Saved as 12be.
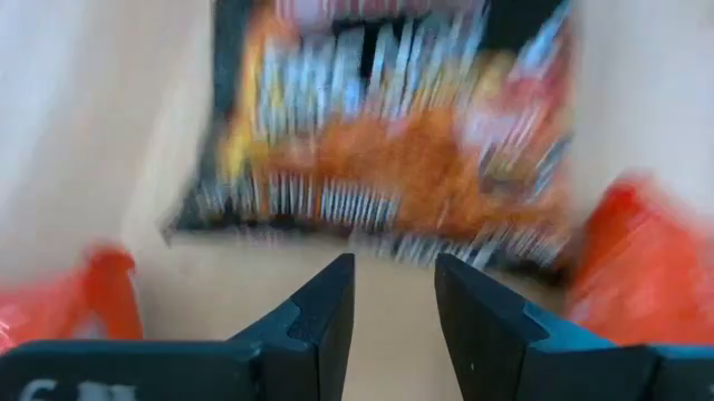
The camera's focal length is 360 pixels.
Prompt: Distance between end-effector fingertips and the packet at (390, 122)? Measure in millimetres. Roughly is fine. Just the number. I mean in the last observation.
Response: 48

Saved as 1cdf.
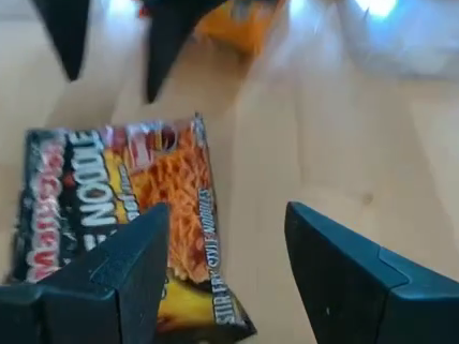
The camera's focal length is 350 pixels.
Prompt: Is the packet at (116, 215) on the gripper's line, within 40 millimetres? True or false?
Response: False

